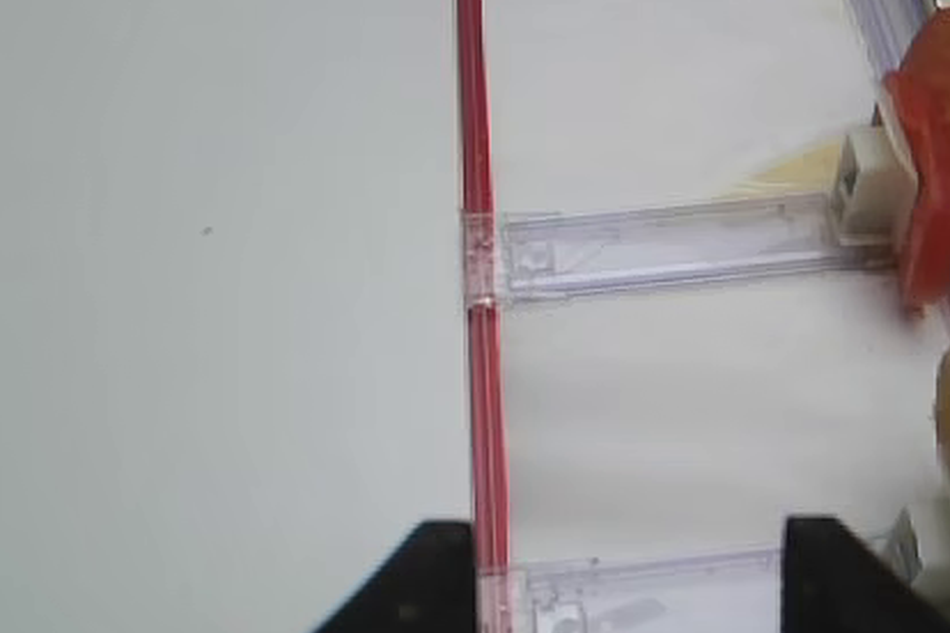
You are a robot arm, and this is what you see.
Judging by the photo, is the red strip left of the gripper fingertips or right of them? Left.
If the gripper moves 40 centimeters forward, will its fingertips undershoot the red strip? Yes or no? No.
